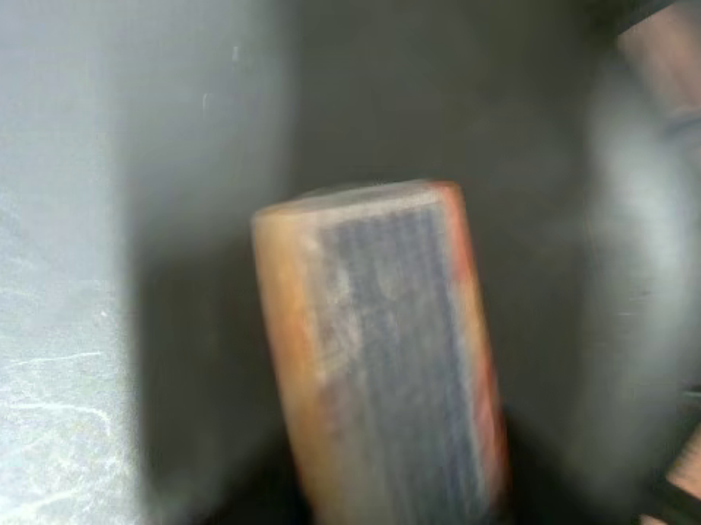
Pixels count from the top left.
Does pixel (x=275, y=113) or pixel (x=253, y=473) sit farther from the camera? pixel (x=275, y=113)
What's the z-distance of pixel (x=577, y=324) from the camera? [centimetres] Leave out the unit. 12
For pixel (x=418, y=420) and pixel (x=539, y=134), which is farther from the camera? pixel (x=539, y=134)
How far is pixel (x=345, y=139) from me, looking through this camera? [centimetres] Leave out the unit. 11
